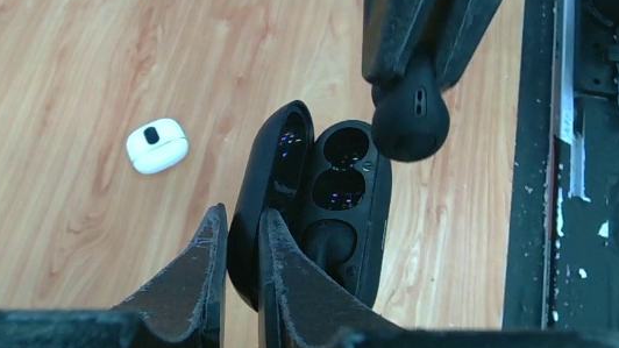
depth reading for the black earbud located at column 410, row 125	100 millimetres
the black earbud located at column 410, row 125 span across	15 millimetres
